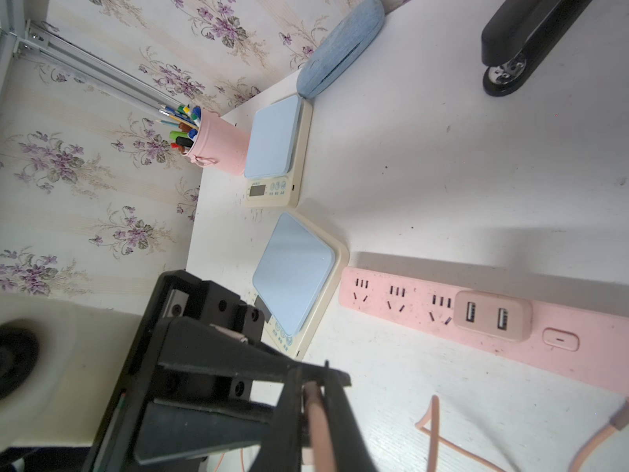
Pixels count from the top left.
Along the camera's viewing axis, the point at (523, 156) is 9.5 inches out.
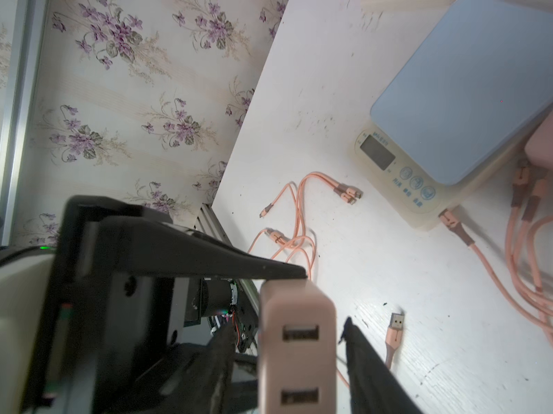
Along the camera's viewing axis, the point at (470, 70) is 7.6 inches out.
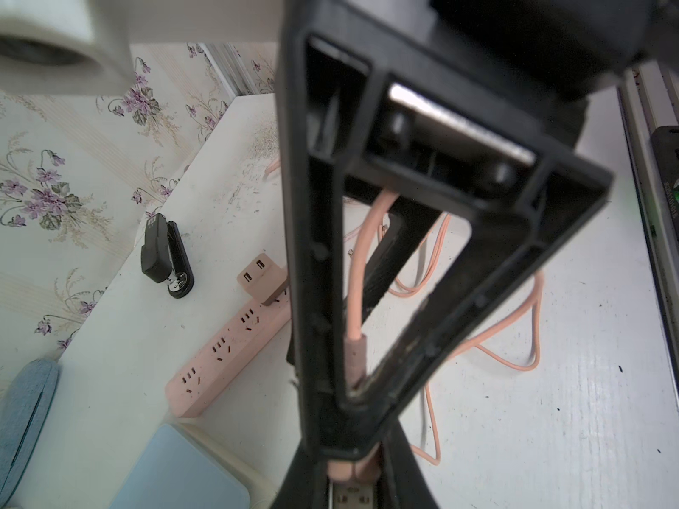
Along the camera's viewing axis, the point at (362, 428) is 2.5 inches out.
